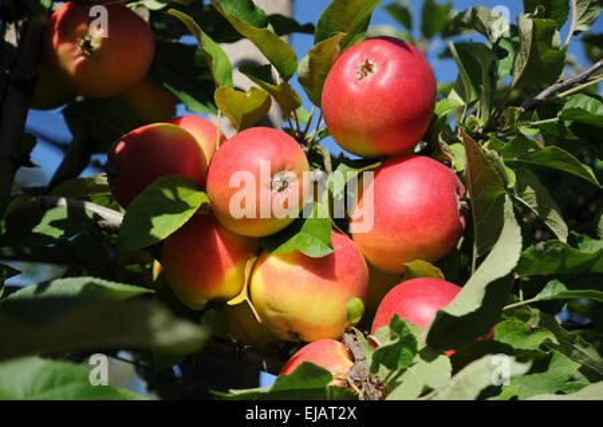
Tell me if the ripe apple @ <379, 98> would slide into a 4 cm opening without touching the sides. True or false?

False.

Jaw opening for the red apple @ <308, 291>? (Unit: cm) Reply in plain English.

Measured across, the red apple @ <308, 291> comes to 7.1 cm.

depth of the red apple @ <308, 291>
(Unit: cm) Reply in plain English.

The red apple @ <308, 291> is at a depth of 54.4 cm.

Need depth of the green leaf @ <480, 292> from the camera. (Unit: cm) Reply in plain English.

The distance between the camera and the green leaf @ <480, 292> comes out to 46.6 cm.

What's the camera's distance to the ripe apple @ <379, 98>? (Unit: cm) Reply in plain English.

The estimated depth of the ripe apple @ <379, 98> from the camera is 54.5 cm.

